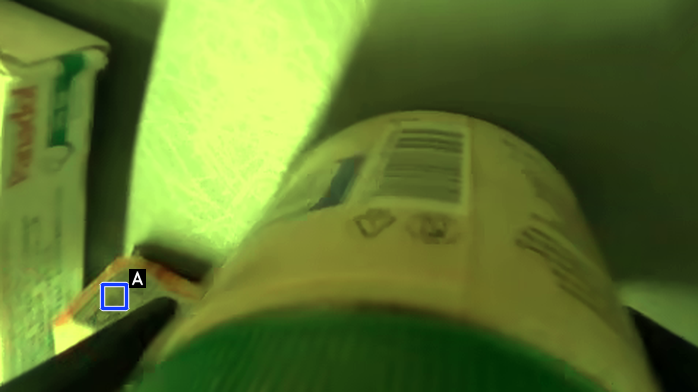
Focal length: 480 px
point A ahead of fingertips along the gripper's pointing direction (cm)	1.7
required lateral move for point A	left
